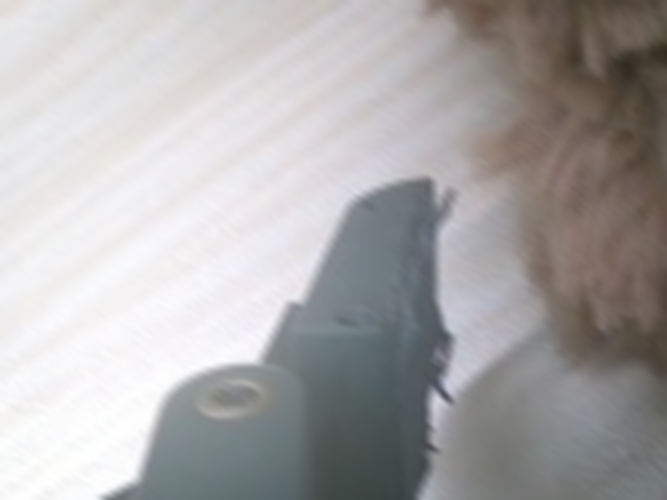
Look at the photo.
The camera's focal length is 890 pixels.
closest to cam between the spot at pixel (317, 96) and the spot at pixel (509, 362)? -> spot at pixel (509, 362)
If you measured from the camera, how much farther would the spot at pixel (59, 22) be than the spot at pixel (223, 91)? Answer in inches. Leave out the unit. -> 1.0
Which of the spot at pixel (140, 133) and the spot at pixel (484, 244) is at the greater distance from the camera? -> spot at pixel (140, 133)
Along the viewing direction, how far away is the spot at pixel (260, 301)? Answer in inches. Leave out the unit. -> 5.3
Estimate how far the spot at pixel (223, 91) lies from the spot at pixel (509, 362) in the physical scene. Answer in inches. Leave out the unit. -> 2.9
